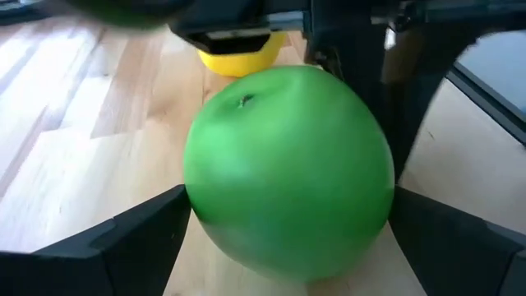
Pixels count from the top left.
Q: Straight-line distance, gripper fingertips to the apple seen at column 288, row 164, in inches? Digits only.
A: 1.5
